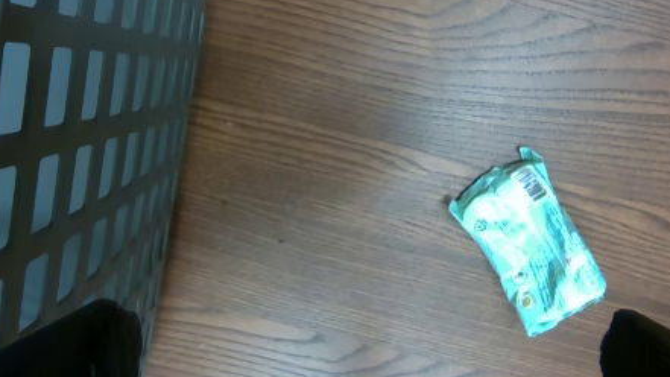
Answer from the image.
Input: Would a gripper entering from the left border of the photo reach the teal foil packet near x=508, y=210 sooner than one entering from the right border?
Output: No.
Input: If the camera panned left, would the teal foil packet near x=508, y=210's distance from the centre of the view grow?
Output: Yes.
